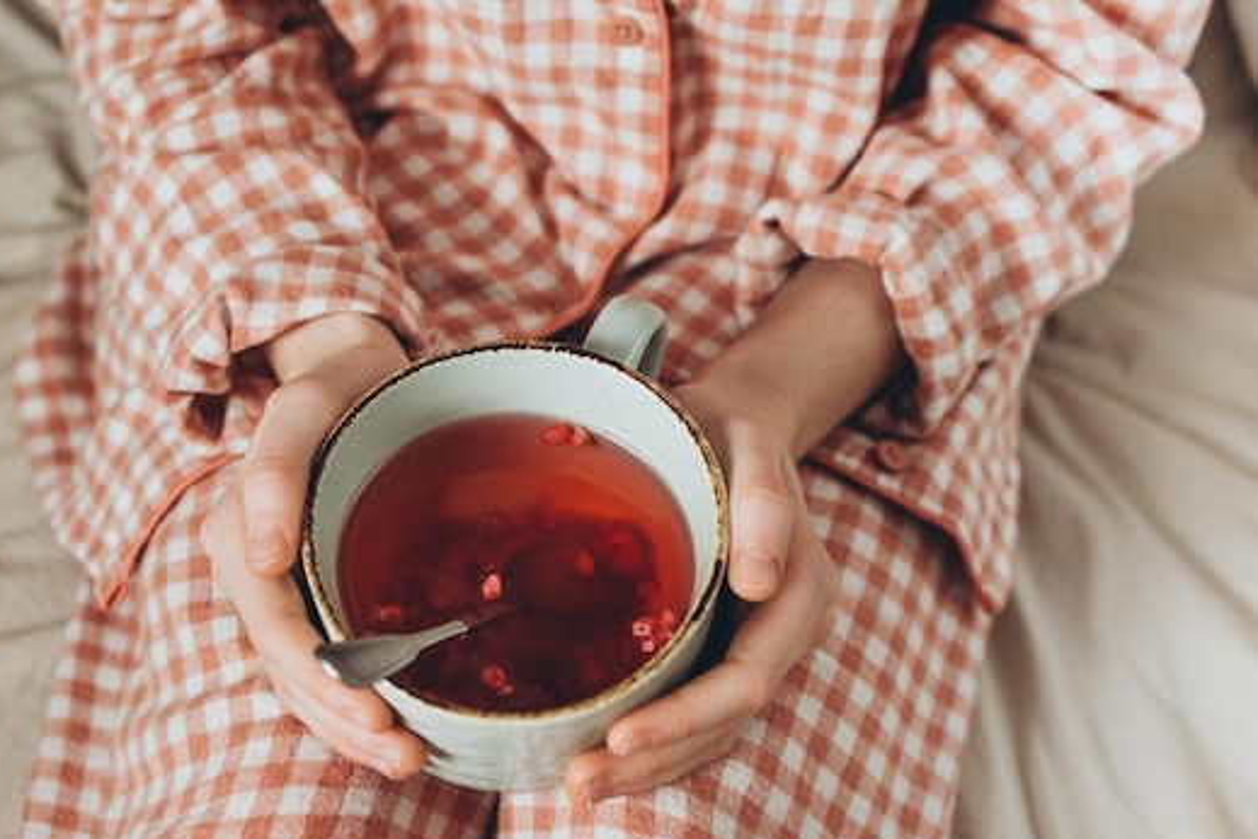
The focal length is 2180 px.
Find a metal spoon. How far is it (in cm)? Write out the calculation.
Position in the image: (524, 590)
Edge pixels: (328, 672), (619, 575)
Span in pixels = sqrt((619 - 328)^2 + (672 - 575)^2) = 307 px
Physical span: about 7.2 cm
Depth = focal length * physical span / span in pixels = 2180 * 7.2 / 307 = 51.1 cm
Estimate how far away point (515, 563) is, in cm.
51.5
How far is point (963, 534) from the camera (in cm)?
62.2
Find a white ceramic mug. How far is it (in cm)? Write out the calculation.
Position in the image: (590, 403)
Edge pixels: (488, 786), (614, 301)
Span in pixels = sqrt((614 - 488)^2 + (786 - 301)^2) = 501 px
Physical span: about 11.9 cm
Depth = focal length * physical span / span in pixels = 2180 * 11.9 / 501 = 51.8 cm
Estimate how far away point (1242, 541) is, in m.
0.660
